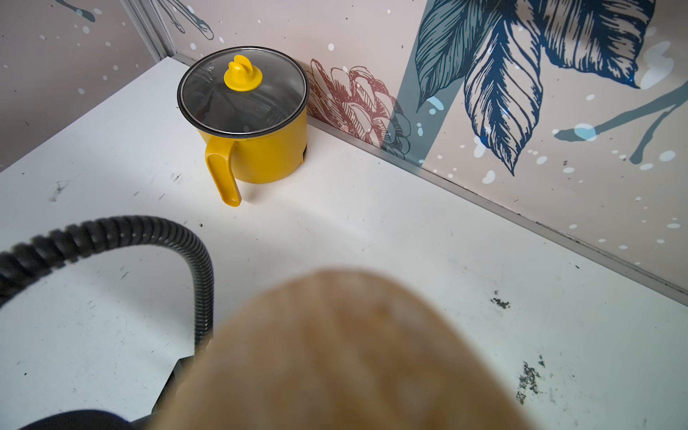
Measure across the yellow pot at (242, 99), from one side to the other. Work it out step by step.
True span ≈ 15.2 cm
Edges: (204, 139), (309, 90)
Span in pixels = √((309 − 204)² + (139 − 90)²) = 116 px
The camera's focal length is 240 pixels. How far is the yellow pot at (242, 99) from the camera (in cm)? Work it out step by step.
Depth = focal length × true span / span in pixels = 240 × 15.2 / 116 = 31.4 cm
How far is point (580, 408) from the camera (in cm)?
30.9
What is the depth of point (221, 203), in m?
0.390
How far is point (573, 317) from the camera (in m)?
0.358
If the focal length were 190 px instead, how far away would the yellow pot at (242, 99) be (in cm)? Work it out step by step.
Depth = focal length × true span / span in pixels = 190 × 15.2 / 116 = 24.9 cm
